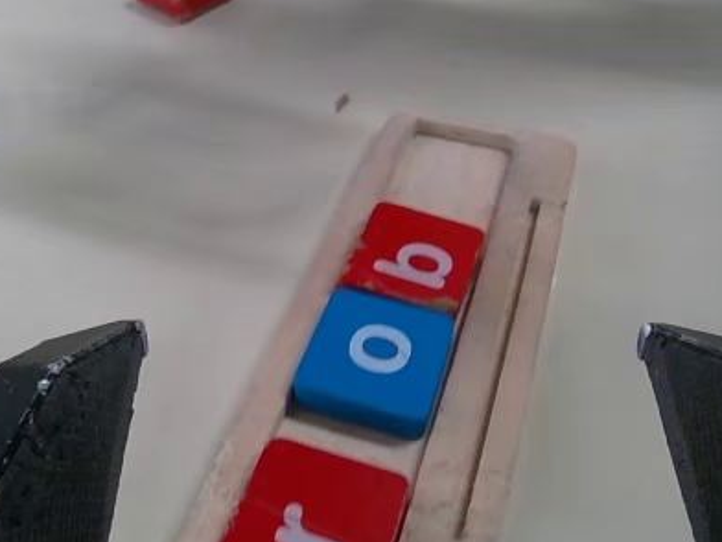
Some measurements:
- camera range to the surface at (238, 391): 16.8 cm
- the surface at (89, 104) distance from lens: 24.5 cm
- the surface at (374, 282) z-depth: 18.2 cm
